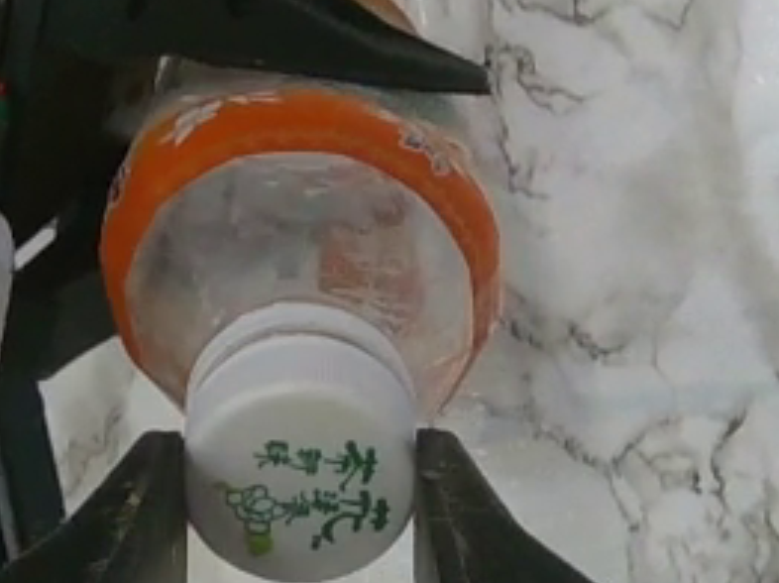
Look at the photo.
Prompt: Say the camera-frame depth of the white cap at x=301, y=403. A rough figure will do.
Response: 13 cm.

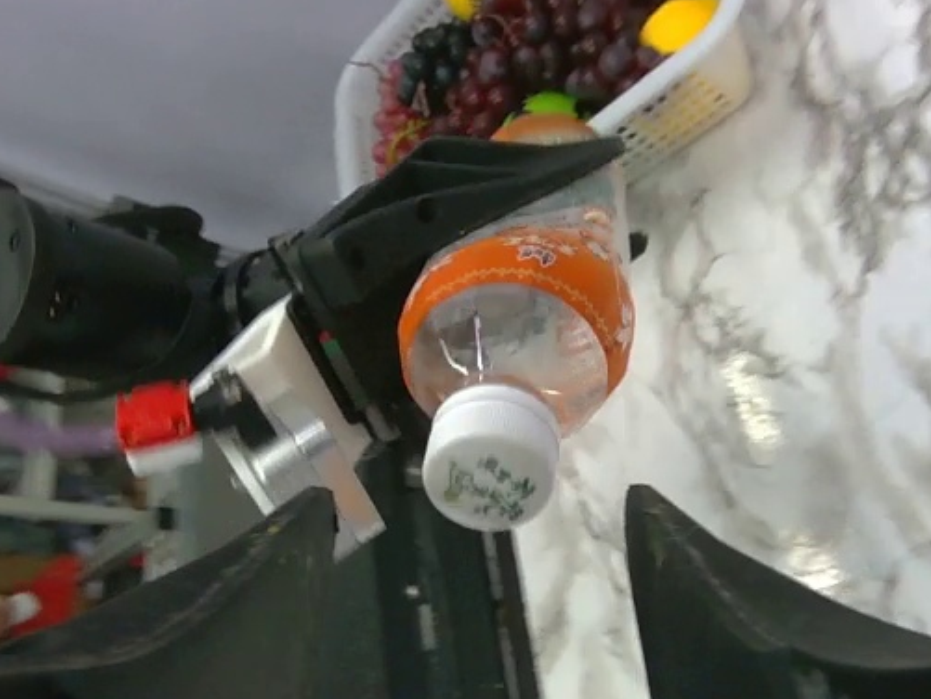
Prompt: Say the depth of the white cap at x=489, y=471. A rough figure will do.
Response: 16 cm.

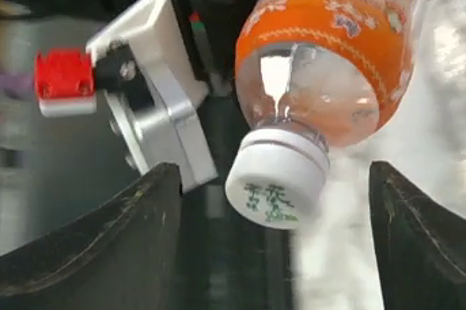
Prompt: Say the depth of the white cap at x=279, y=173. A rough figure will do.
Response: 16 cm.

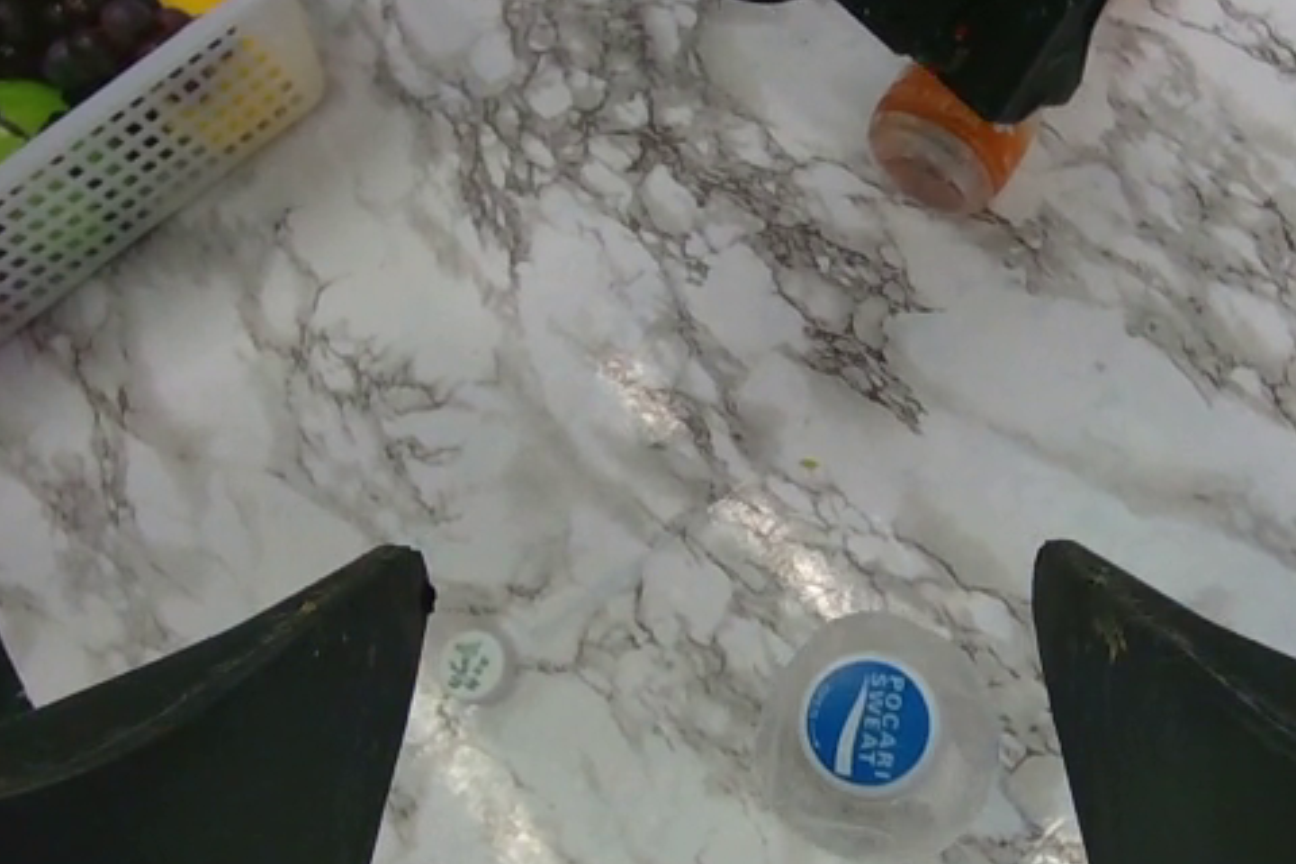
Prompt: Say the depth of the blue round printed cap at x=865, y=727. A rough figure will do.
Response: 21 cm.

